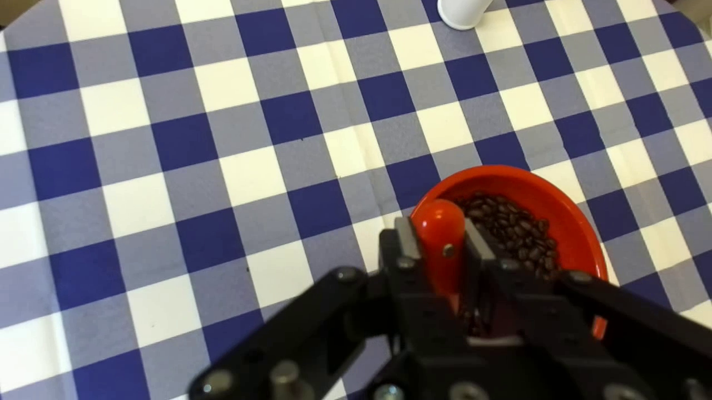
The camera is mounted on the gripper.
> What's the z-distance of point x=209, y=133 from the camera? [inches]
13 in, roughly.
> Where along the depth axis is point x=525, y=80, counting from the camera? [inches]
About 16 in from the camera.
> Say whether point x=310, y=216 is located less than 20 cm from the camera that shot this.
No
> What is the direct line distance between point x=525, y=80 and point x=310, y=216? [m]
Around 0.25 m, point to point.
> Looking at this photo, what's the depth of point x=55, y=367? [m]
Its depth is about 0.28 m.
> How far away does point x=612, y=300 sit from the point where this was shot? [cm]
I'd estimate 11 cm.
